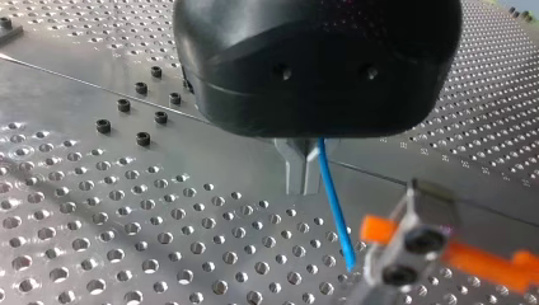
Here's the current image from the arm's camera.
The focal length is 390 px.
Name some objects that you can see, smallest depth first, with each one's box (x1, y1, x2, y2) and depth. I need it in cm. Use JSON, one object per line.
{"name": "black socket head screw", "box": [136, 132, 151, 146], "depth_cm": 28.1}
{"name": "black socket head screw", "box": [95, 119, 111, 133], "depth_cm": 28.2}
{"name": "black socket head screw", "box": [155, 112, 168, 125], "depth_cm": 30.4}
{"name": "black socket head screw", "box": [117, 99, 131, 112], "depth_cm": 30.5}
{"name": "black socket head screw", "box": [169, 93, 182, 105], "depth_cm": 32.7}
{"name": "black socket head screw", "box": [135, 83, 147, 94], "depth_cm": 32.8}
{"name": "black socket head screw", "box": [150, 66, 163, 78], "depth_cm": 35.0}

